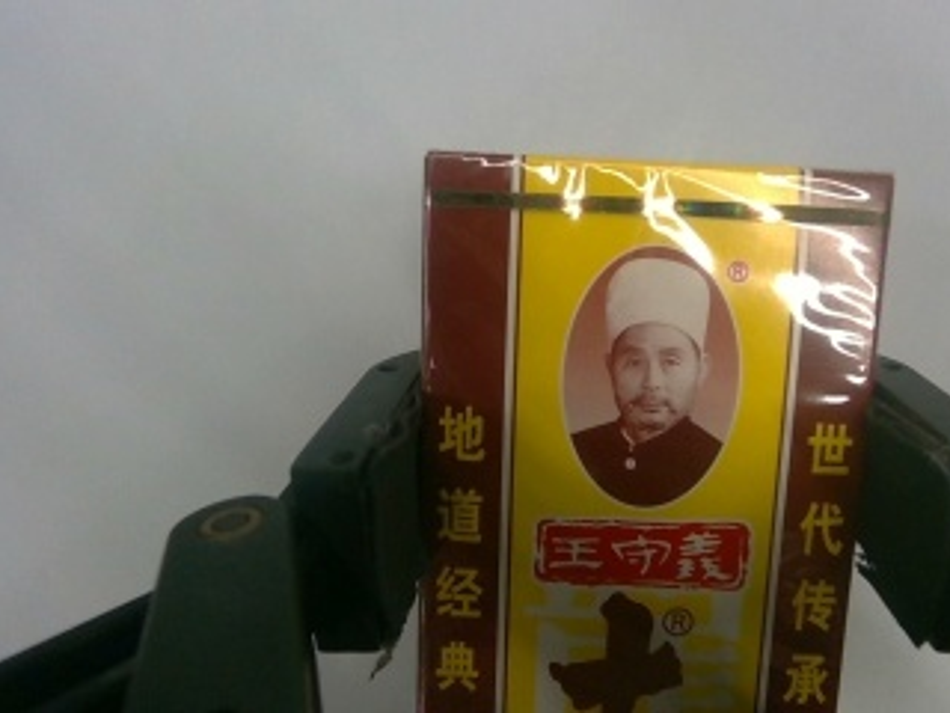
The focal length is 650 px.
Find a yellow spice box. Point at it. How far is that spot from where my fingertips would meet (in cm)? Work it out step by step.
Where the fingertips would meet: pixel (625, 393), depth ≈ 11.2 cm
Yellow spice box: pixel (654, 447), depth ≈ 8.1 cm
Forward = object depth − fingertip depth = 8.1 − 11.2 = -3.1 cm
Right of the fingertips ≈ 0.1 cm
Down from the fingertips ≈ 0.5 cm
Straight-line distance = √(forward² + right² + down²) = √((-3.1)² + 0.1² + 0.5²) = 3.1 cm
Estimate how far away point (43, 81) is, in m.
0.136
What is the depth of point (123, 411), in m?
0.133
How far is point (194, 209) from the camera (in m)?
0.134
